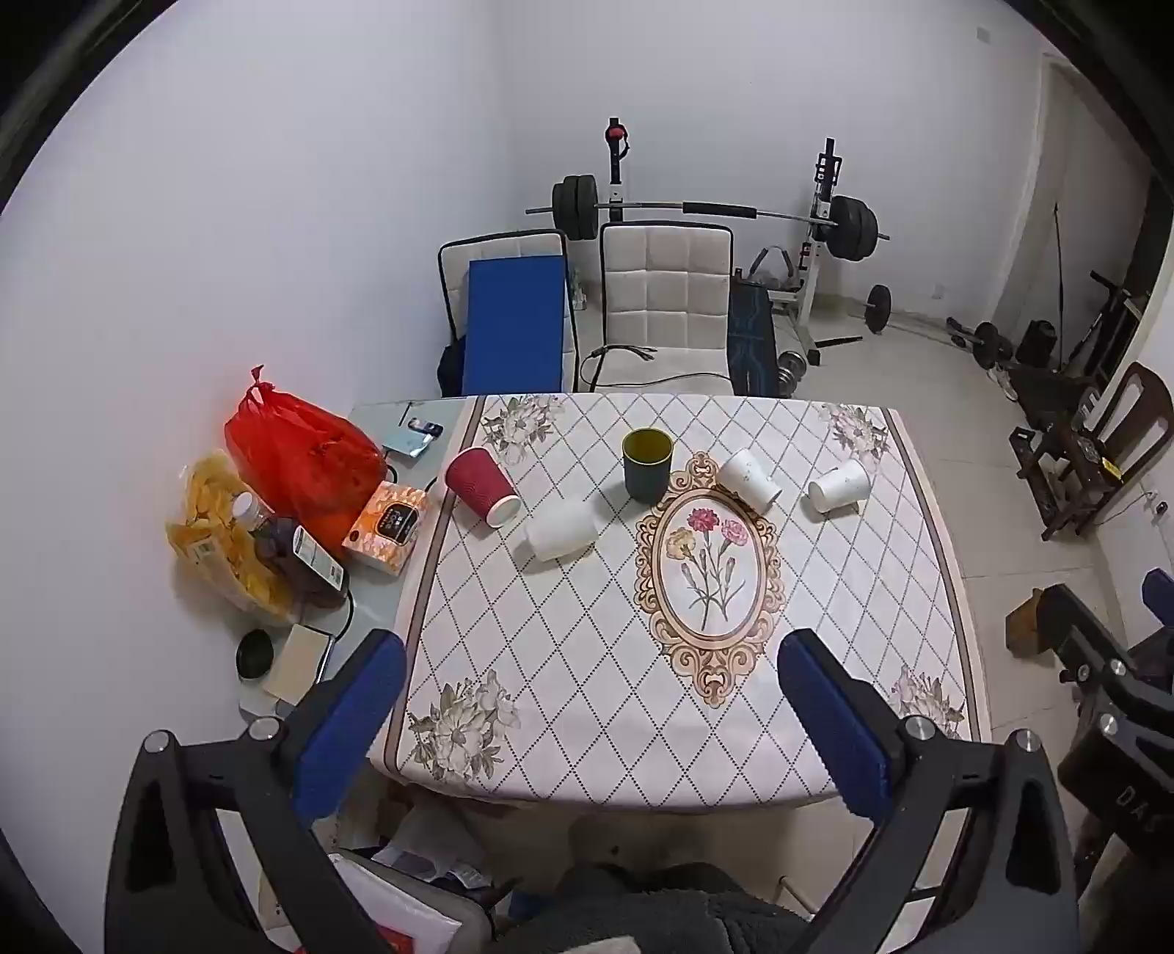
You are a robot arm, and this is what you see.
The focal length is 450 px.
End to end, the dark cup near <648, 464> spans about 11.4 cm.
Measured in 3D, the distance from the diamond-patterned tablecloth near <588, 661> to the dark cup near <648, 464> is 27.1 cm.
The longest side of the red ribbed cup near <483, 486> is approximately 12.5 cm.
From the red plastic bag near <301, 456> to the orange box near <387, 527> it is 18.0 cm.
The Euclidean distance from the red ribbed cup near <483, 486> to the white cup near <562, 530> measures 13.8 cm.
